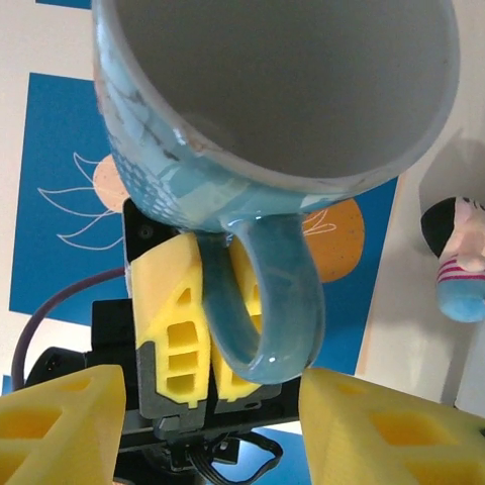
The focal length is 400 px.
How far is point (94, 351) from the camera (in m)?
0.184
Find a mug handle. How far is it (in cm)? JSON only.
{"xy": [275, 356], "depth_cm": 8.6}
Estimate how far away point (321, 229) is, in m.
0.634
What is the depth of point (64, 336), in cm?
70.4
